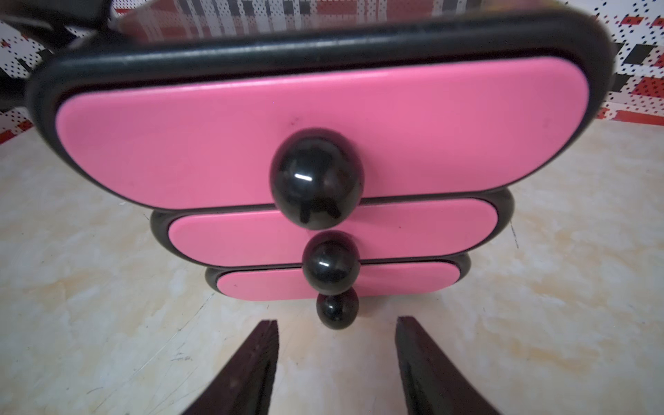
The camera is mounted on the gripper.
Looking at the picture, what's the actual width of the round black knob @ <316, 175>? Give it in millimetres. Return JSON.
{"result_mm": 30}
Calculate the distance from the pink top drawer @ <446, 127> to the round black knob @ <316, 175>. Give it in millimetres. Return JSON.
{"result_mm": 45}
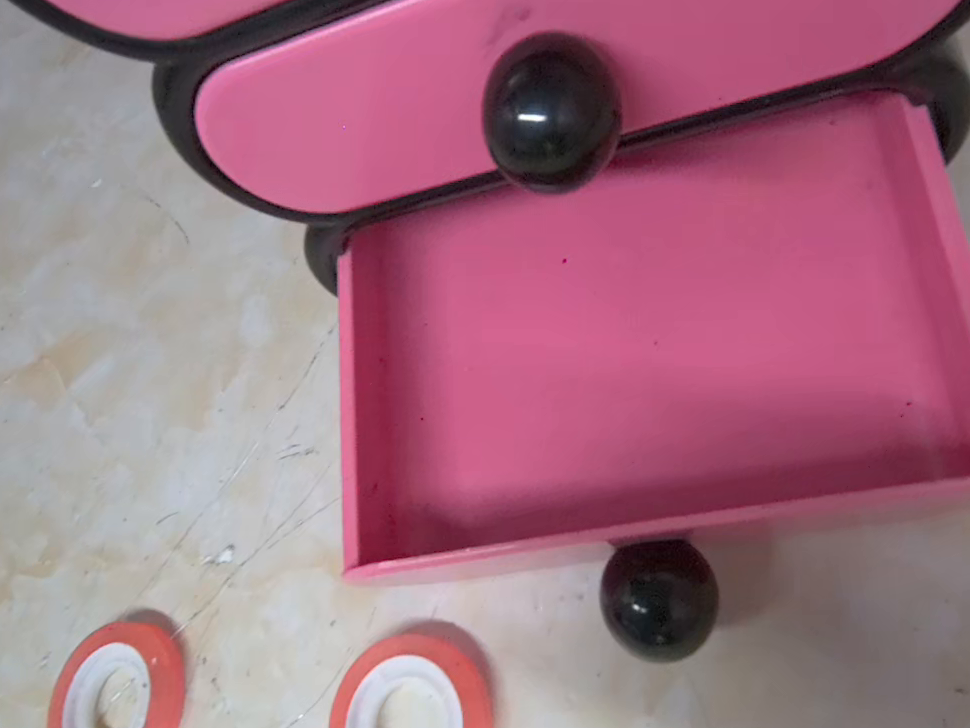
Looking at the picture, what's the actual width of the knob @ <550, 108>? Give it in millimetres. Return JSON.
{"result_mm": 29}
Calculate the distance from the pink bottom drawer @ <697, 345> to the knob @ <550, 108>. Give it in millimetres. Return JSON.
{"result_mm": 95}
